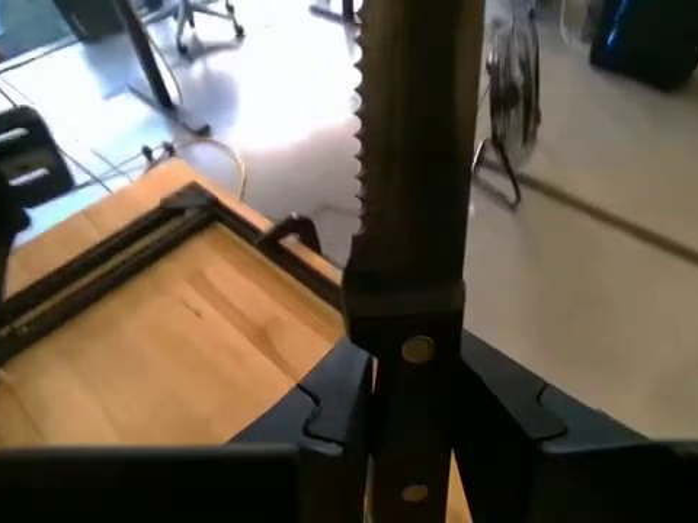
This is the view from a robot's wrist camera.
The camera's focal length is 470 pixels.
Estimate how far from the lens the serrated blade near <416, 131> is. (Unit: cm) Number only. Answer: 7.1
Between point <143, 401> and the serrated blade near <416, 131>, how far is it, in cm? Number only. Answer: 51.4
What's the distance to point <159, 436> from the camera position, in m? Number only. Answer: 0.474
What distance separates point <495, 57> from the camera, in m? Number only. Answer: 1.614
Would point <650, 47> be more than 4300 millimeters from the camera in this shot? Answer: nope
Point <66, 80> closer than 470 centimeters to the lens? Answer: yep
